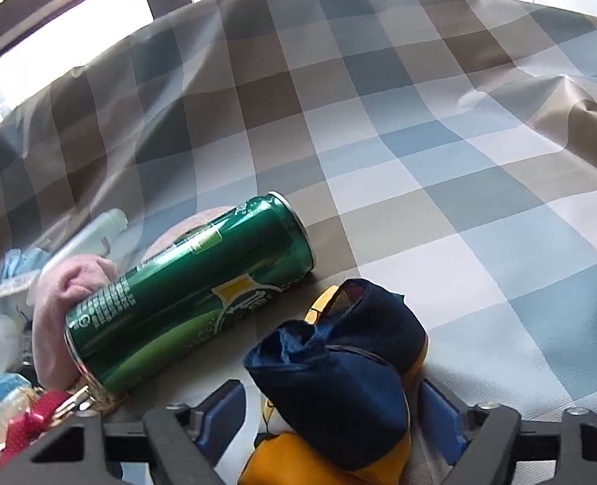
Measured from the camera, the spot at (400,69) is 41.9cm away.
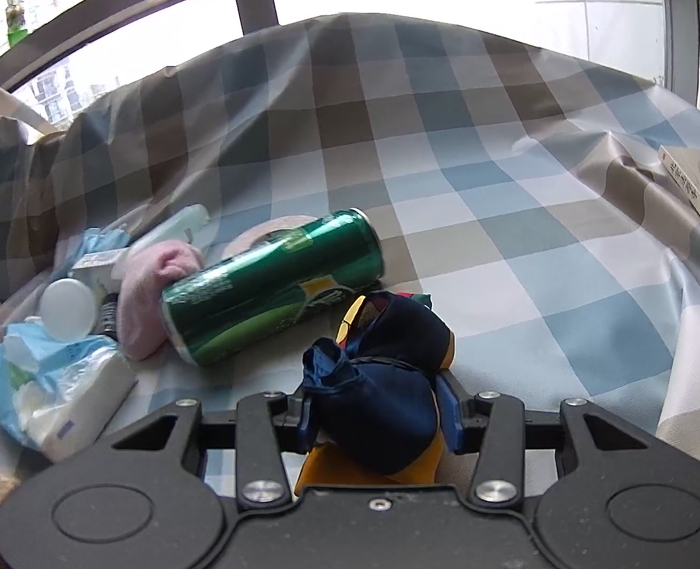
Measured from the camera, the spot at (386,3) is 67.0cm away.
